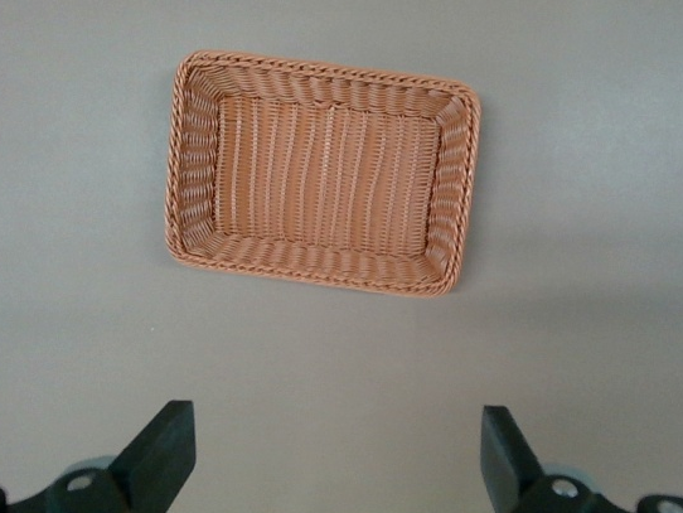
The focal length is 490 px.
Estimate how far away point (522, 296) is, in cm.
62.8
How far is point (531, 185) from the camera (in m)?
0.610
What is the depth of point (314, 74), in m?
0.544
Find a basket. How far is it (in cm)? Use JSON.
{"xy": [321, 173], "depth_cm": 60.9}
